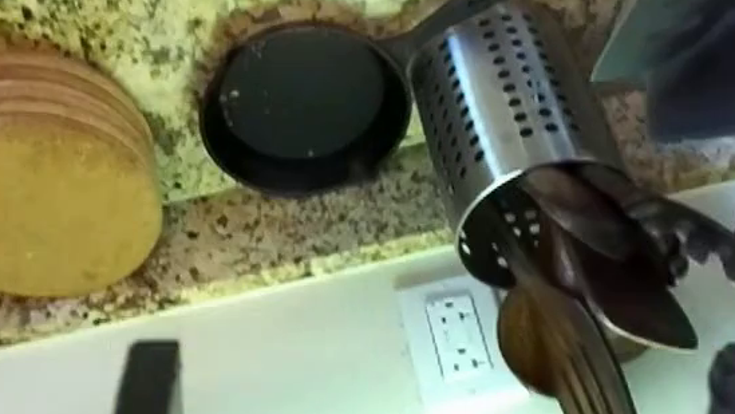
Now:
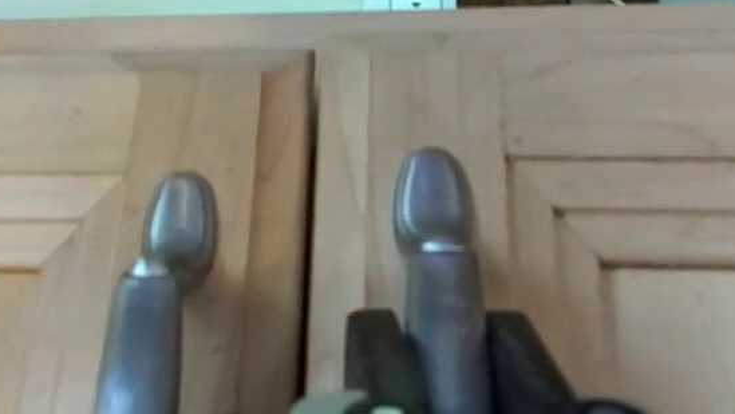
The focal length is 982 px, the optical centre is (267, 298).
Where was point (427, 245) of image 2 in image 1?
out of view
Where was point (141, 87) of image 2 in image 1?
out of view
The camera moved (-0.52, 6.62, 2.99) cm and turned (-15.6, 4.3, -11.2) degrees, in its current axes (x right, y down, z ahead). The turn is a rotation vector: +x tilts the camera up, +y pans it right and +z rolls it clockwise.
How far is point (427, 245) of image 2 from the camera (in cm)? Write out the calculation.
Match in image 1: out of view, so can't triangulate
Estimated depth ~ 18.1 cm
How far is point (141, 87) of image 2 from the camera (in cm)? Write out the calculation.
Match in image 1: out of view, so can't triangulate
Estimated depth ~ 22.5 cm
